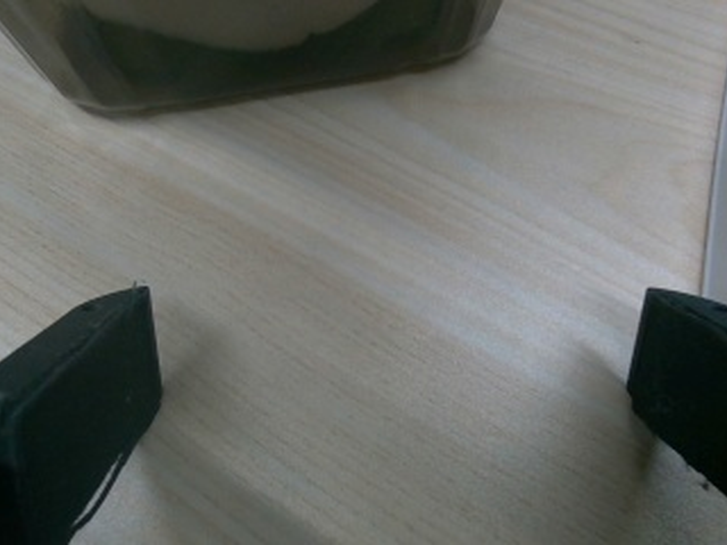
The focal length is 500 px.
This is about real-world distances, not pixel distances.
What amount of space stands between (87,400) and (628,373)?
0.315ft

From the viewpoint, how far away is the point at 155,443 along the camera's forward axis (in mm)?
91

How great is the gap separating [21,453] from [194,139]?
0.09 meters

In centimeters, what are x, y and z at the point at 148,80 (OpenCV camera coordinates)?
(-5.1, -4.6, 11.6)

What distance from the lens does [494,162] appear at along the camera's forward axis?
124 mm

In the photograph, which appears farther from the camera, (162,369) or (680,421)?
(162,369)

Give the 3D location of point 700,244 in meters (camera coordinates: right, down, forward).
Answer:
(0.077, -0.007, 0.115)

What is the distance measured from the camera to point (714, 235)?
115 mm

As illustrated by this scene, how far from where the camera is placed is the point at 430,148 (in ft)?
0.41

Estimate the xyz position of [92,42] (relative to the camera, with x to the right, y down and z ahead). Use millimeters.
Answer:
(-58, -49, 103)

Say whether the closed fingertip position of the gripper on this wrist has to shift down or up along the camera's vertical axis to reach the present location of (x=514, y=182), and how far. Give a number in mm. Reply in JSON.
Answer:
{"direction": "up", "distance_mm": 28}

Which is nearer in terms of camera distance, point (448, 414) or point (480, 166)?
point (448, 414)

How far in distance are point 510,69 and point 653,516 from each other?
113 mm

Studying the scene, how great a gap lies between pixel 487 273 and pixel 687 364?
0.145 feet

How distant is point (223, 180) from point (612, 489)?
0.10 metres

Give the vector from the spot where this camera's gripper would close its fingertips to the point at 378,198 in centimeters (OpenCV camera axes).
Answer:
(-0.2, -2.4, 0.5)

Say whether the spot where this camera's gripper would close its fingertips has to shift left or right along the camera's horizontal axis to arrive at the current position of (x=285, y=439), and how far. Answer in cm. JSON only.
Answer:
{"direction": "left", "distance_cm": 2.0}

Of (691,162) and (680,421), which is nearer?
(680,421)

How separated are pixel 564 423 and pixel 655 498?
0.063ft

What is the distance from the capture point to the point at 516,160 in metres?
0.12

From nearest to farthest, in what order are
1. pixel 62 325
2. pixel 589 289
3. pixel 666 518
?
pixel 62 325 → pixel 666 518 → pixel 589 289

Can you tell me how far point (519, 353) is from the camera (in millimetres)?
101

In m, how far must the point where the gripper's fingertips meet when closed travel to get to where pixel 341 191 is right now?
0.03

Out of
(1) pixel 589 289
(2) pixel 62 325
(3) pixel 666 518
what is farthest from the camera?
(1) pixel 589 289

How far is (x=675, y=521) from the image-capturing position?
0.289ft

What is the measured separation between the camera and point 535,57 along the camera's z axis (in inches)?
5.58

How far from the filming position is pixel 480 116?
131 millimetres
